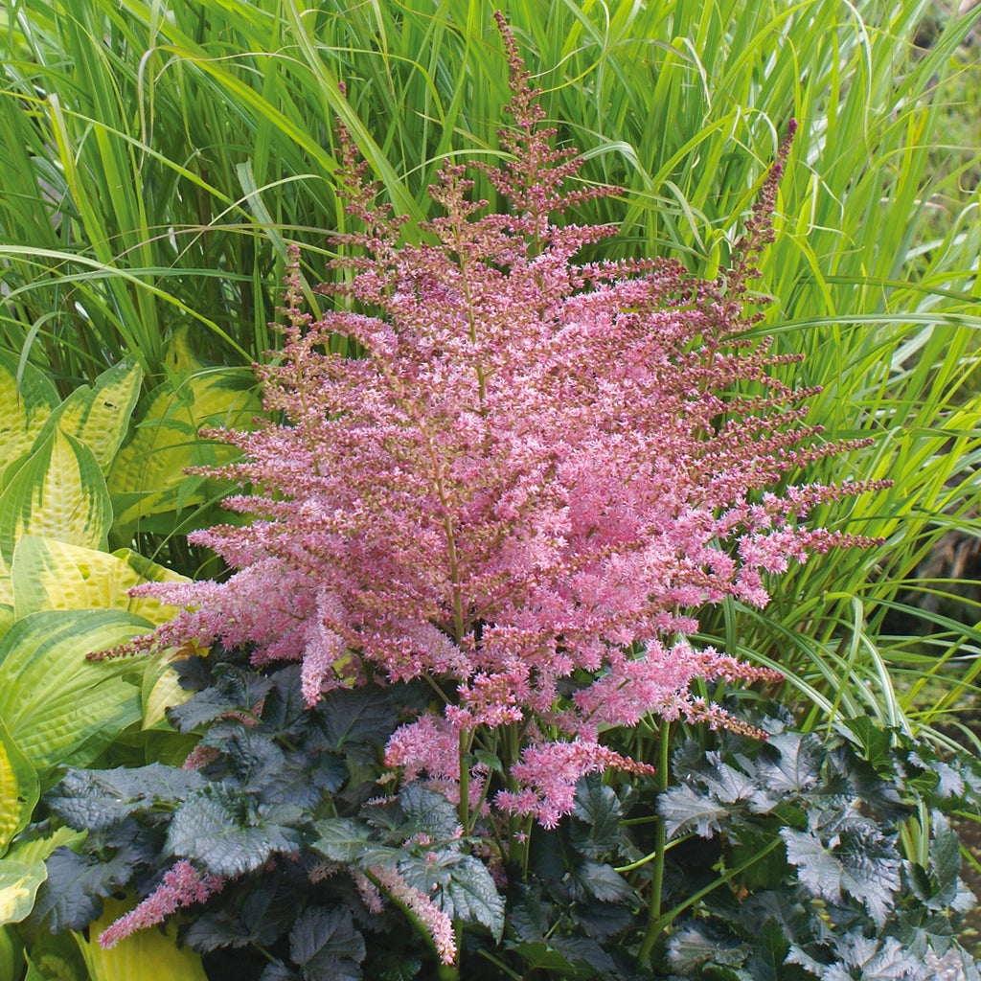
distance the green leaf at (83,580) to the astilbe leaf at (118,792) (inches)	9.5
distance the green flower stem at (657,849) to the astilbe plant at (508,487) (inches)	8.7
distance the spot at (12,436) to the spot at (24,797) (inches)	13.3
